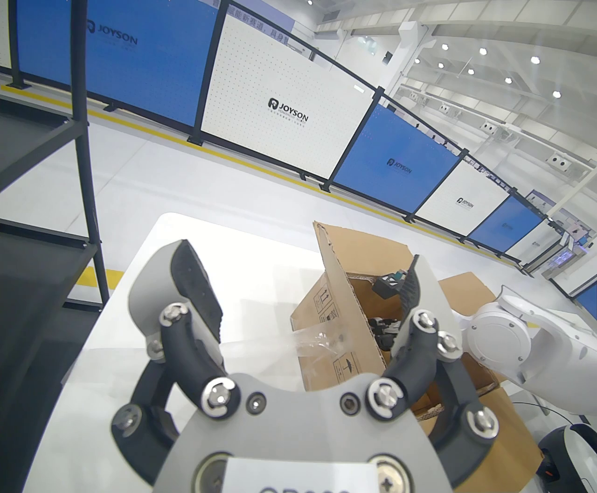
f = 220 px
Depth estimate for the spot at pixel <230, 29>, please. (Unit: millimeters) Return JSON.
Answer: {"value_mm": 1604}
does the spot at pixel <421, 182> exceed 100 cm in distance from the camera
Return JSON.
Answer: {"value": true}
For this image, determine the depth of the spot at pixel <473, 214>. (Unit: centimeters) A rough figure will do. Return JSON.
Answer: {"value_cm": 320}
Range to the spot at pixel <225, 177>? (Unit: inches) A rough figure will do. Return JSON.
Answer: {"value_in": 78}
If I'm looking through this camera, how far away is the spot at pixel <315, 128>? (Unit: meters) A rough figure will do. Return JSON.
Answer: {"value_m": 2.21}
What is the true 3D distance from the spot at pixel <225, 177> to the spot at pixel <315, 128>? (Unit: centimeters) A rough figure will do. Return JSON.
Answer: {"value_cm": 102}
